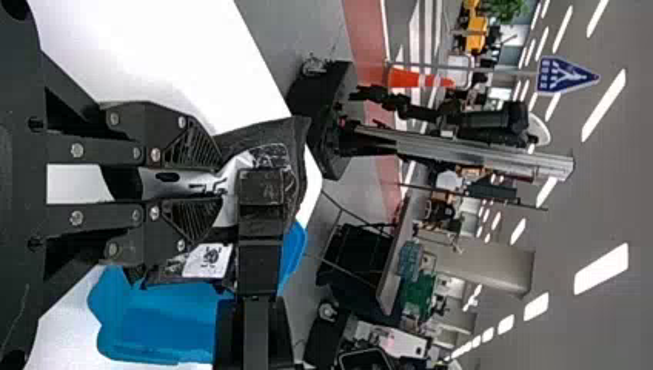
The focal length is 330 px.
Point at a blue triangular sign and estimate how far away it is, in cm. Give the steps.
Location: (562, 77)
Edge pixels: (538, 74), (596, 74)
Size in the image = 596 - 538 = 58 px
Real size ≈ 49.9 cm
Depth = focal length · real size / size in the image = 330 · 49.9 / 58 = 283.9 cm
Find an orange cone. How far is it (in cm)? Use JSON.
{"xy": [402, 79], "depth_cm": 384.0}
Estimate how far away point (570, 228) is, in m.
4.595
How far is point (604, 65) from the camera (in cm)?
481.3
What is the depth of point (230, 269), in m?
0.463
